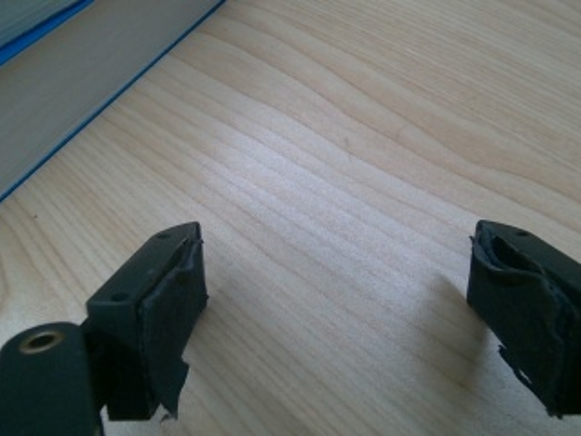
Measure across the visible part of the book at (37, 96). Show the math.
Physical span ≈ 2.8 cm
Opposite edges: (8, 62), (71, 135)
Apparent span = sqrt((71 - 8)^2 + (135 - 62)^2) = 96 px
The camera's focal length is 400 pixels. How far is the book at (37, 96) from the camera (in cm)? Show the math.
Depth = focal length * physical span / apparent span = 400 * 2.8 / 96 = 11.7 cm
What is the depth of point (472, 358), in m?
0.099
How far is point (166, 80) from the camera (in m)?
0.146
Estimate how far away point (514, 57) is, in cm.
15.8
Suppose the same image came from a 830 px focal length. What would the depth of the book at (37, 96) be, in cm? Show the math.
Depth = focal length * physical span / apparent span = 830 * 2.8 / 96 = 24.2 cm
